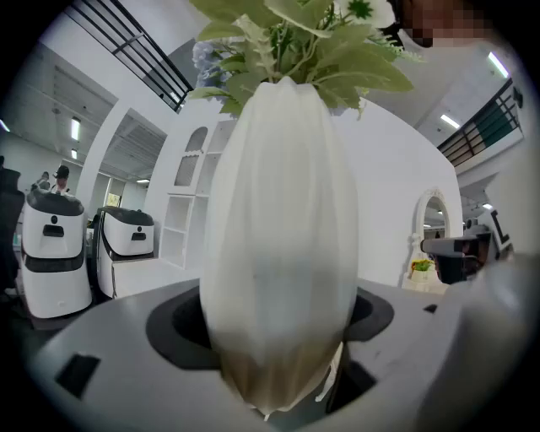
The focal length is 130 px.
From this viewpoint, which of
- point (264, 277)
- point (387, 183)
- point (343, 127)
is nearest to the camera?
point (264, 277)

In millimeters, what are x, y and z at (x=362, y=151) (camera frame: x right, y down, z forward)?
(279, -194, 319)

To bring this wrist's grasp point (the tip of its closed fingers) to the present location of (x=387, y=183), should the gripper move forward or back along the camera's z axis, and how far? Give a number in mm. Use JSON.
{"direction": "forward", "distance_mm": 175}

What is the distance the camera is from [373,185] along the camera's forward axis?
30.2 centimetres

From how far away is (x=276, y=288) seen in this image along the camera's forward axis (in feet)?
0.20

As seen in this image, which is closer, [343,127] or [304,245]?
[304,245]

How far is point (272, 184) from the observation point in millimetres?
65

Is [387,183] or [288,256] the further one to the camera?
[387,183]

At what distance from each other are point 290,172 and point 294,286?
61 millimetres

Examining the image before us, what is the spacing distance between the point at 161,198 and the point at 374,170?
30.34 inches

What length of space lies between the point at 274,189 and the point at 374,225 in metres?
0.36

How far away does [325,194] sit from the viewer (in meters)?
0.07

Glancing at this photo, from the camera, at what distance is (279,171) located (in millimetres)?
66

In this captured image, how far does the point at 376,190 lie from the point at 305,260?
37.7 cm

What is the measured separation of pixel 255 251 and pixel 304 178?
46 millimetres

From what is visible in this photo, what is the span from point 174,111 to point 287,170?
0.66 meters

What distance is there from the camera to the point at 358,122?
325 mm

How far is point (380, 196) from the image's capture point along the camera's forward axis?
29.2 centimetres

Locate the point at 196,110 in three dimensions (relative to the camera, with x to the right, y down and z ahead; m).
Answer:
(-0.372, -0.513, 0.471)

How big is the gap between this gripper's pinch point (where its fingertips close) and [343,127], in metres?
0.47

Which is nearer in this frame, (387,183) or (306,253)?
(306,253)

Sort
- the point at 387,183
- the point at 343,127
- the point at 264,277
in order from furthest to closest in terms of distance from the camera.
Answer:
the point at 343,127 > the point at 387,183 > the point at 264,277

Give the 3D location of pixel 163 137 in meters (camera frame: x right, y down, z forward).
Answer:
(-0.438, -0.311, 0.376)

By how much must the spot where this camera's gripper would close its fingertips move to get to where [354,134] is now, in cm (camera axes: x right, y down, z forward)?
(26.0, -31.2, 21.7)

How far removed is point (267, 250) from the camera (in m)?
0.06

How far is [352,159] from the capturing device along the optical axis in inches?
12.92
